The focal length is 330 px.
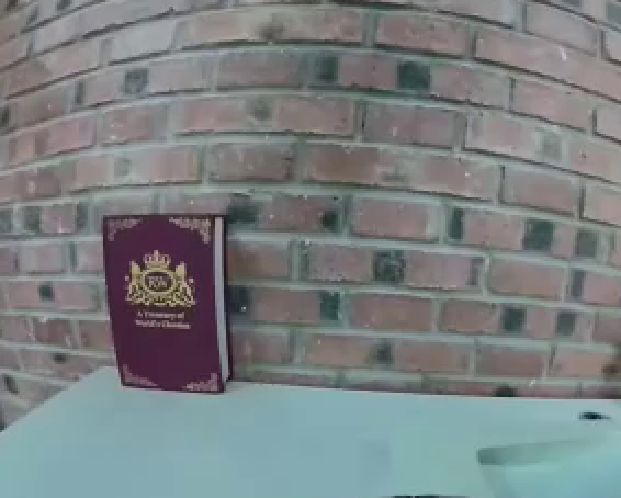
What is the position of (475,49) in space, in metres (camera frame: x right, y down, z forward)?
(0.183, -0.256, 0.358)

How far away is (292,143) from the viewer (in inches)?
16.10

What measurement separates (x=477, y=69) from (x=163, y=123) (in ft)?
1.29

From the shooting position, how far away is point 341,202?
1.326 ft

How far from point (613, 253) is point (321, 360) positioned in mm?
434

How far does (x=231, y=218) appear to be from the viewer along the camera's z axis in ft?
1.41

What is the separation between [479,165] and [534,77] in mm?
141

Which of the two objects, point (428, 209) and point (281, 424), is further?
point (428, 209)

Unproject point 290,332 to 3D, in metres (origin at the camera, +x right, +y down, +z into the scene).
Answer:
(-0.028, 0.107, 0.425)

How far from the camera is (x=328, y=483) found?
0.25 meters

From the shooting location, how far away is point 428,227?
0.38 meters

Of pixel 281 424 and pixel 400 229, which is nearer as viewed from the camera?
pixel 281 424

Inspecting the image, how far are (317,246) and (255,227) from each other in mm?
80

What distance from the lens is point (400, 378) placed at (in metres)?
0.40

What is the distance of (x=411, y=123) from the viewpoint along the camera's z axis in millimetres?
380

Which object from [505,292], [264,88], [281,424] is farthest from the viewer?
[264,88]

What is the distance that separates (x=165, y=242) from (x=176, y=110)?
0.17 m

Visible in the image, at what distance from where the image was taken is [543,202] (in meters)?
0.35

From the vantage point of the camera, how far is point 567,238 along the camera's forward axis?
1.144ft

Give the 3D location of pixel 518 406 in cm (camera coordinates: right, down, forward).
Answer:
(26.8, 20.2, 33.8)

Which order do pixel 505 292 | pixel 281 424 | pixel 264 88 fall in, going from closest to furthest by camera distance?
pixel 281 424 → pixel 505 292 → pixel 264 88

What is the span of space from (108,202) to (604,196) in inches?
26.43
